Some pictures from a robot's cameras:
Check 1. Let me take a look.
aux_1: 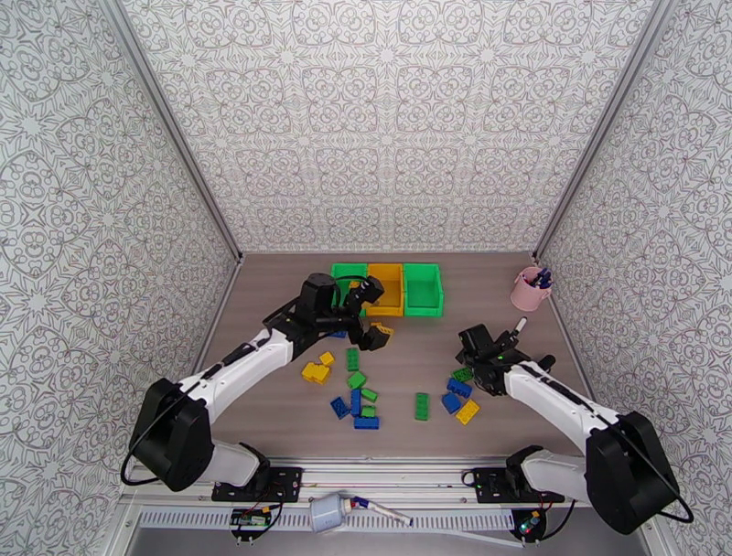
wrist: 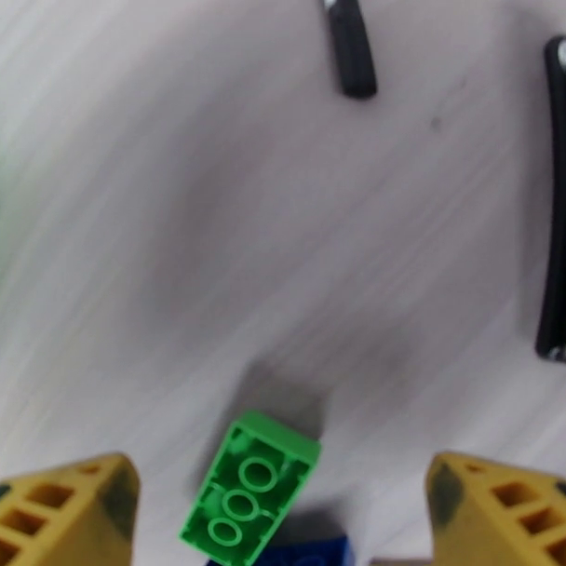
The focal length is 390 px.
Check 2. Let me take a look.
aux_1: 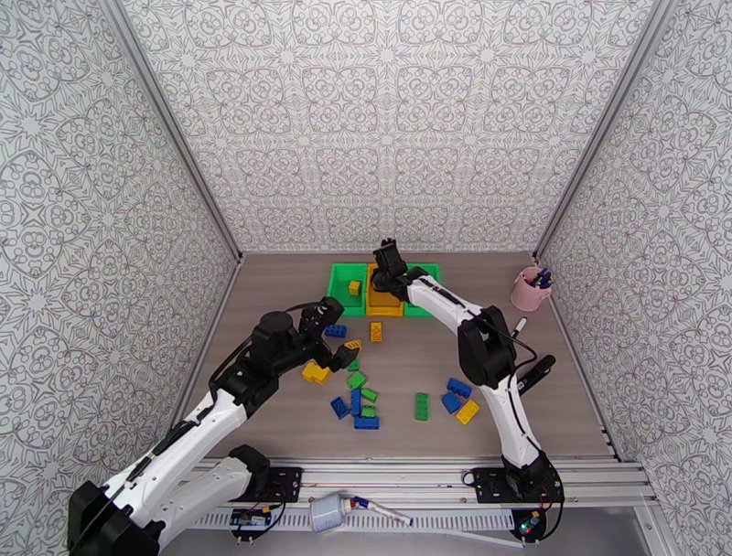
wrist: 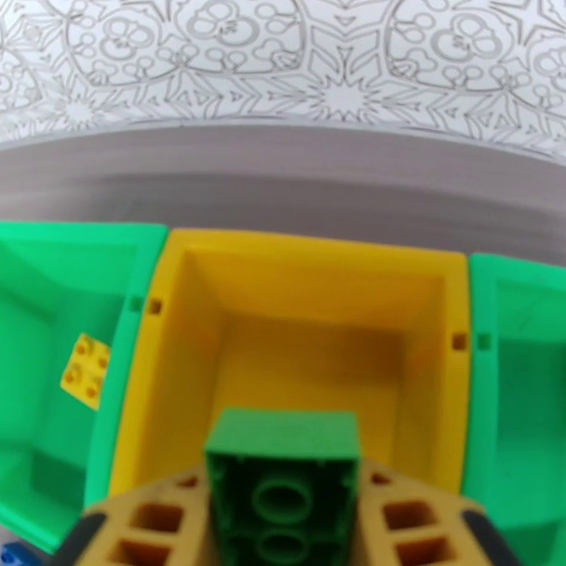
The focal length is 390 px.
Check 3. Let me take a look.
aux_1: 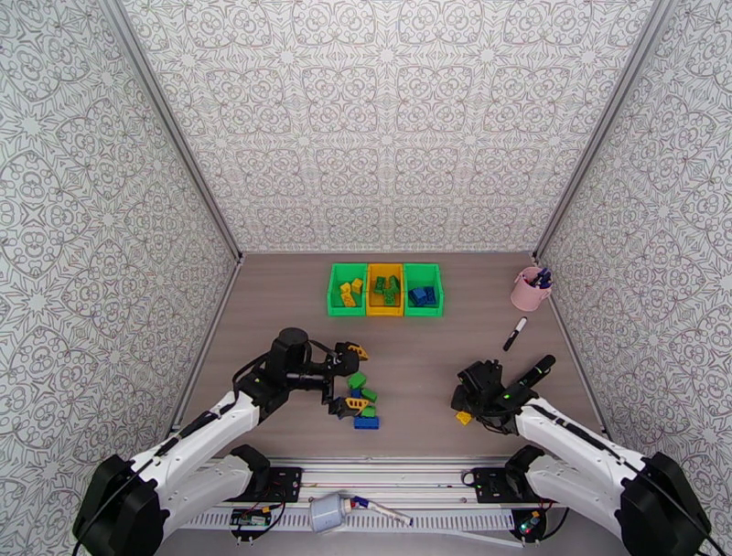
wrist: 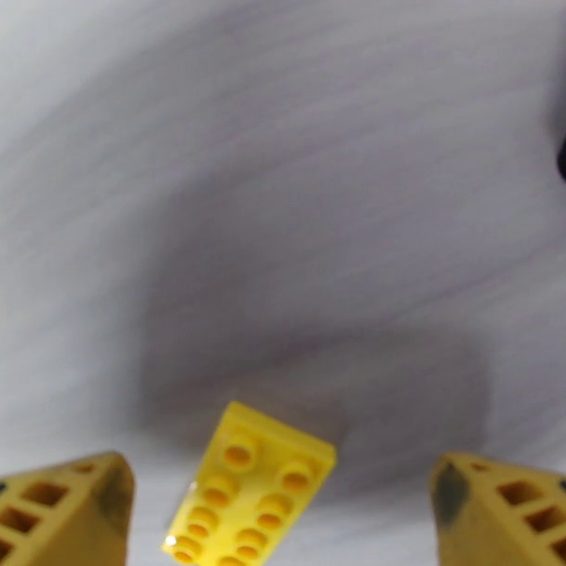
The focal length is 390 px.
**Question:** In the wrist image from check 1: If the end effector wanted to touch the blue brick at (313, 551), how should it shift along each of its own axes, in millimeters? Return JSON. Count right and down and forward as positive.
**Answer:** {"right_mm": 9, "down_mm": 72, "forward_mm": 9}

